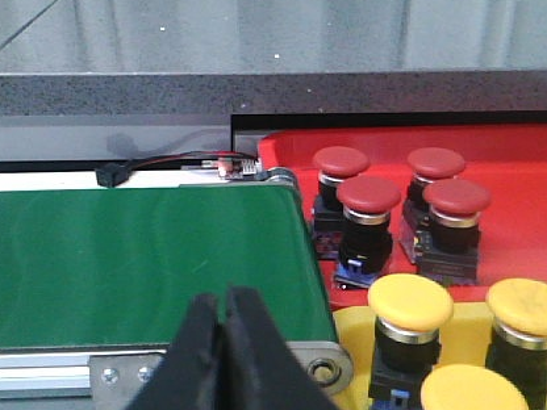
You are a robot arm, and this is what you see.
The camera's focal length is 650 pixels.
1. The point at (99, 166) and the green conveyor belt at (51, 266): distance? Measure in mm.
Roughly 271 mm.
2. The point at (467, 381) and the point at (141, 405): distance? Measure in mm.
Roughly 211 mm.
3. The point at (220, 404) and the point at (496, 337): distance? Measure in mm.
Roughly 259 mm.
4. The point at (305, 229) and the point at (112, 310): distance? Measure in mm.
Roughly 127 mm.
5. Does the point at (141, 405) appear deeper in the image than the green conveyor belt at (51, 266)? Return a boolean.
False
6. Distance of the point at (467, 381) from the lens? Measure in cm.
It's about 26.4 cm away.
